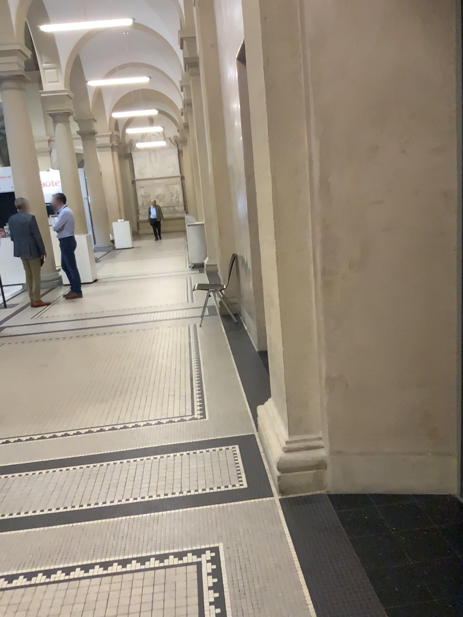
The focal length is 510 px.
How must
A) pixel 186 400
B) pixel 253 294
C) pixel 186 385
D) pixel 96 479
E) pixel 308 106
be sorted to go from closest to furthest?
pixel 308 106 < pixel 96 479 < pixel 186 400 < pixel 186 385 < pixel 253 294

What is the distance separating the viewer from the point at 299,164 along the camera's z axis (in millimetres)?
2391

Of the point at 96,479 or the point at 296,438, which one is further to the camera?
the point at 96,479

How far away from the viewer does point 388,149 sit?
2232mm

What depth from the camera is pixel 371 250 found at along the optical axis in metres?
2.34

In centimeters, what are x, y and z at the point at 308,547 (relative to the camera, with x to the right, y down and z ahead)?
(33, 103, 221)

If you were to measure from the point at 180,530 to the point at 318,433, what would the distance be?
32.7 inches

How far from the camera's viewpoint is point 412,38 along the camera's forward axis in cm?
212

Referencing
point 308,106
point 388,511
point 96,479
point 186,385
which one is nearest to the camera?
point 308,106

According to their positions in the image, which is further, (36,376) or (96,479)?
(36,376)

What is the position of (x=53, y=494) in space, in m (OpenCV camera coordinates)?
(-0.99, 1.03, 2.83)

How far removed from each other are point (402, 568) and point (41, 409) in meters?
2.95

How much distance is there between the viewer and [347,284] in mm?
2383

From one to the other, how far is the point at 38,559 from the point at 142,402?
177cm

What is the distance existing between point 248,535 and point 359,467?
0.66 m

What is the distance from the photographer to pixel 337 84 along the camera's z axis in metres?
2.20

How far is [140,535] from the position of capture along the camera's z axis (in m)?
2.39

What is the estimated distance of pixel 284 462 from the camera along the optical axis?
8.65 ft

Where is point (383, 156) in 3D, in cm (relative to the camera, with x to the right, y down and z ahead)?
(66, -65, 224)

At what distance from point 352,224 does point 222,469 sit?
155 cm

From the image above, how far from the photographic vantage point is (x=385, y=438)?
2523 mm

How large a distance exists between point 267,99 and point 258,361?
264 centimetres

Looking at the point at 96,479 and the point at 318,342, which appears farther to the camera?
the point at 96,479
